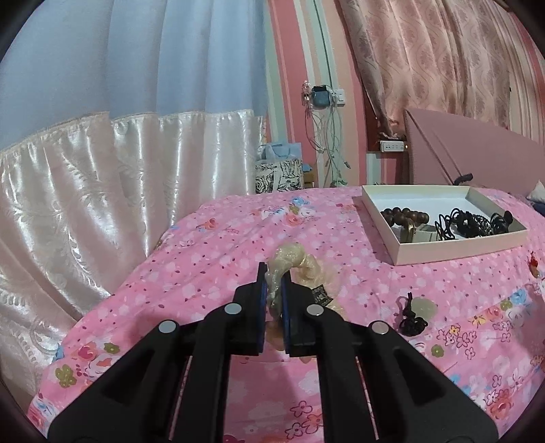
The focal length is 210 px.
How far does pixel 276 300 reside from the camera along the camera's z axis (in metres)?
0.10

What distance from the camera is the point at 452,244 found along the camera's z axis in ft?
0.67

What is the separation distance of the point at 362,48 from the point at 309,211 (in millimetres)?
996

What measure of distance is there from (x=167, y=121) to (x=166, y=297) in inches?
14.05

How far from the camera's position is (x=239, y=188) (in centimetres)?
63.1

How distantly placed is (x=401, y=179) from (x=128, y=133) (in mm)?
1282

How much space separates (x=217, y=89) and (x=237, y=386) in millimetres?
634

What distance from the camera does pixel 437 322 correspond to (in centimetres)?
14.0

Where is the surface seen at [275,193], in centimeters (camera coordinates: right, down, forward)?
(0.7, -6.1, 53.6)

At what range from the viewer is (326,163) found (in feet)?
3.67

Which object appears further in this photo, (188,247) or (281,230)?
(281,230)

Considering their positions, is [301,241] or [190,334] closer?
[190,334]

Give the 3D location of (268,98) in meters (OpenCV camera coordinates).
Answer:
(-0.019, -0.644, 1.025)

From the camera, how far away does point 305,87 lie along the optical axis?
959 mm

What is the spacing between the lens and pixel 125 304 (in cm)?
19.5

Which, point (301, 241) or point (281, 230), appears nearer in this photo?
point (301, 241)

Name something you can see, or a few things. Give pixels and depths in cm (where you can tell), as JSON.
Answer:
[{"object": "pink floral bedspread", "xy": [211, 245], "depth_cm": 31.6}, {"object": "shiny cream satin valance", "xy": [102, 177], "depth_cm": 20.8}, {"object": "pale blue curtain", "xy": [136, 58]}, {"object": "black-and-white patterned bag", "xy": [279, 175], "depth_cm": 74.8}]

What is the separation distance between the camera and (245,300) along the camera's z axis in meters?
0.08
